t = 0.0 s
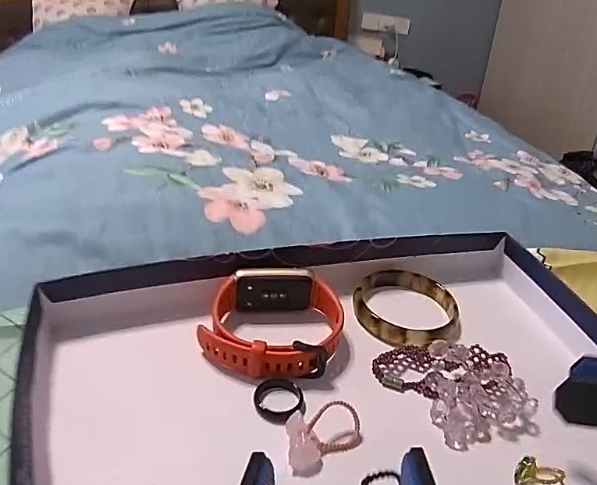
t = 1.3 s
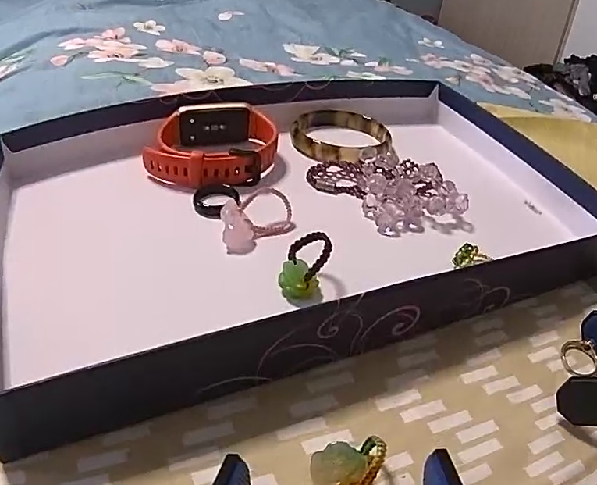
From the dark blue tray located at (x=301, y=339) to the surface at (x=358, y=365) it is 30 mm.
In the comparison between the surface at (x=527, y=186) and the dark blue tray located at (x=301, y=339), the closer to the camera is the dark blue tray located at (x=301, y=339).
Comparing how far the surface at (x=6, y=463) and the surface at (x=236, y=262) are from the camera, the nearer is the surface at (x=6, y=463).
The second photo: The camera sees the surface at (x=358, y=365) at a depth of 161 mm.
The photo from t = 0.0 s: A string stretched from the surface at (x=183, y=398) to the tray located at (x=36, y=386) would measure 69 mm.
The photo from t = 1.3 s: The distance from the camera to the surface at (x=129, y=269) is 191 mm.
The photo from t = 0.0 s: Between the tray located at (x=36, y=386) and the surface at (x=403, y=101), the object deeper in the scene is the surface at (x=403, y=101).
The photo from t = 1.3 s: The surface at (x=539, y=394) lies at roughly 155 mm from the camera.
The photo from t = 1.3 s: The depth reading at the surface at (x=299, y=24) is 1004 mm.
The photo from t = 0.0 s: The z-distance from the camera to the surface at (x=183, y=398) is 203 mm.
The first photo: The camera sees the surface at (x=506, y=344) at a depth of 256 mm.
